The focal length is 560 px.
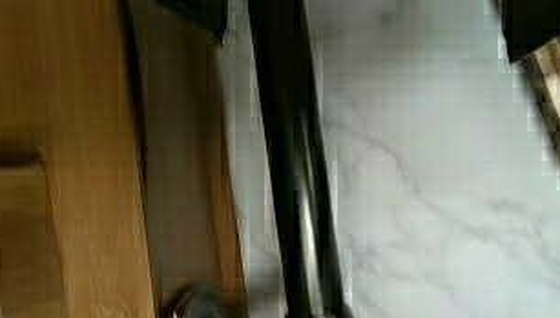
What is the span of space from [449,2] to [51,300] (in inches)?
8.76

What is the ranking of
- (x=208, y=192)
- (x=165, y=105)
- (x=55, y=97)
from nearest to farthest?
(x=55, y=97) → (x=165, y=105) → (x=208, y=192)

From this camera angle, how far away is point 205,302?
0.217 m

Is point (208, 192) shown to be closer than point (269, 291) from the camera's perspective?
Yes

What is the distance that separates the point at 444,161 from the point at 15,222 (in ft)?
0.653

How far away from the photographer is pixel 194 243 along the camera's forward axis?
0.769 ft

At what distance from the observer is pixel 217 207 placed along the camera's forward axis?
27.4 centimetres

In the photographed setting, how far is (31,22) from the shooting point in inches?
6.78

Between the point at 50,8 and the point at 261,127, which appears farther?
the point at 261,127

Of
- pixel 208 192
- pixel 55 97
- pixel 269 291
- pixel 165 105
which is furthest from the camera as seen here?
pixel 269 291

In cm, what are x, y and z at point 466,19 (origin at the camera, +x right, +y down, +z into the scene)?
(9.0, -6.7, 27.8)

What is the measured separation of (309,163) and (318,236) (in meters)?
0.027

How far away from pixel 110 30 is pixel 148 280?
76mm

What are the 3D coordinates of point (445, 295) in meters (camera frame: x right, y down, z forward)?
(0.080, 0.066, 0.279)

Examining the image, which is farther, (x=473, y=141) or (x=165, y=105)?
(x=473, y=141)

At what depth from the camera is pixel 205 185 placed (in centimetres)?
26.1

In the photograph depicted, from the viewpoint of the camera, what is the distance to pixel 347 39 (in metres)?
0.286

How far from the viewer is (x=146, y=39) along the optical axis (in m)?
0.206

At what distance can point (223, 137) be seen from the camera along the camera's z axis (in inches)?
11.38

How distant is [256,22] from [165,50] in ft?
0.137

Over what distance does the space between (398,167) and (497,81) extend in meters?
0.061

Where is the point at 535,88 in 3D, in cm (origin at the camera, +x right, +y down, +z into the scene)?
(11.8, -3.3, 26.8)

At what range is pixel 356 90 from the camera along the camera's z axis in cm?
28.5
